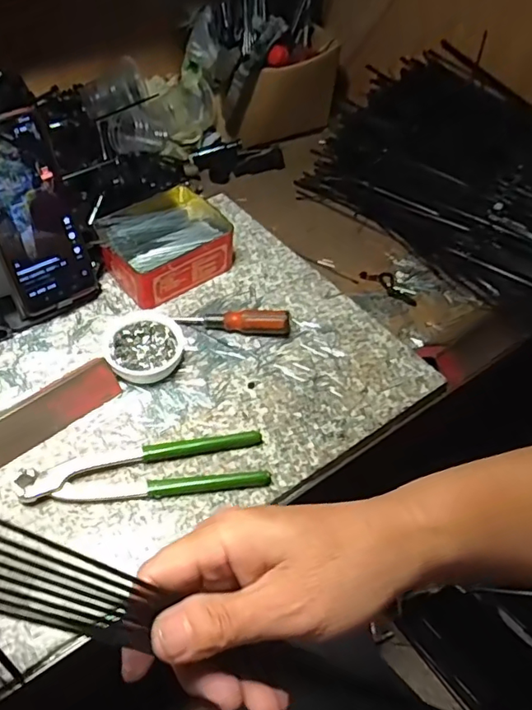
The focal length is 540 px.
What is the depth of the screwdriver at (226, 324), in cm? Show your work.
Edge pixels: (176, 318), (291, 324)
Real span parallel to the image plane ≈ 11.1 cm
Apparent span = sqrt((291 - 176)^2 + (324 - 318)^2) = 115 px
Depth = focal length * real span / apparent span = 540 * 11.1 / 115 = 52.1 cm
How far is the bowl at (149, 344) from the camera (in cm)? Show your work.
Edge pixels: (103, 347), (185, 347)
Real span parallel to the image plane ≈ 7.7 cm
Apparent span = 185 - 103 = 82 px
Depth = focal length * real span / apparent span = 540 * 7.7 / 82 = 50.7 cm
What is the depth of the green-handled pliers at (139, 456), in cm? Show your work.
Edge pixels: (17, 479), (258, 446)
Real span parallel to the image plane ≈ 19.8 cm
Apparent span = sqrt((258 - 17)^2 + (479 - 446)^2) = 243 px
Depth = focal length * real span / apparent span = 540 * 19.8 / 243 = 44.0 cm
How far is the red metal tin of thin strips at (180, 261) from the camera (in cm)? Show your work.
Edge pixels: (109, 274), (224, 217)
Real span parallel to the image plane ≈ 13.7 cm
Apparent span = sqrt((224 - 109)^2 + (274 - 217)^2) = 128 px
Depth = focal length * real span / apparent span = 540 * 13.7 / 128 = 57.8 cm
